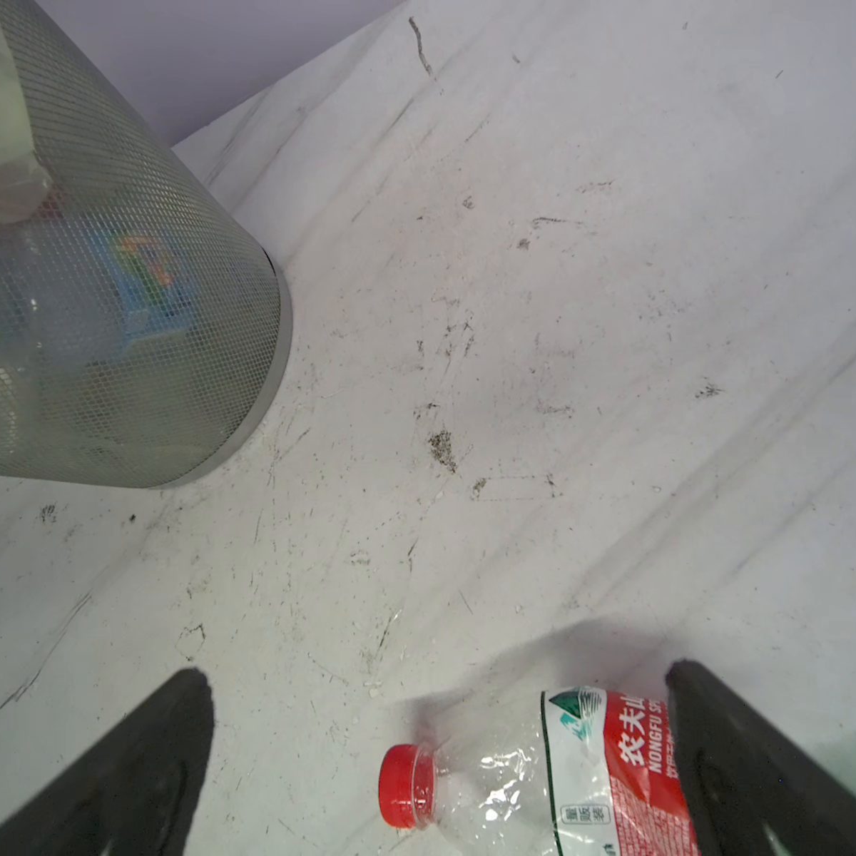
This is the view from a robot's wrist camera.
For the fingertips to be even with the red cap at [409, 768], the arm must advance 2.9 inches.
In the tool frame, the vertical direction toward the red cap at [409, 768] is down.
